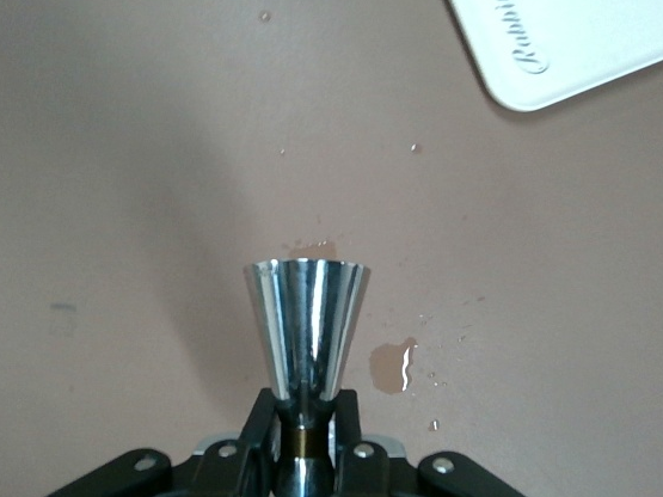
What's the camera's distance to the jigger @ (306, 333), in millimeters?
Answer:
About 130 mm
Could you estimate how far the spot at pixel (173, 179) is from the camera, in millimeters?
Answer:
About 373 mm
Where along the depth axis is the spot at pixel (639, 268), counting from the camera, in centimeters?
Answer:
About 38 cm
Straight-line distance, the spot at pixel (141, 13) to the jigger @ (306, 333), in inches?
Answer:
About 14 in
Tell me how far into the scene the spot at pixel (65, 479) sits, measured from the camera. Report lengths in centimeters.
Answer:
About 36 cm
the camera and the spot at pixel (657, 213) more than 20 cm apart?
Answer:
Yes
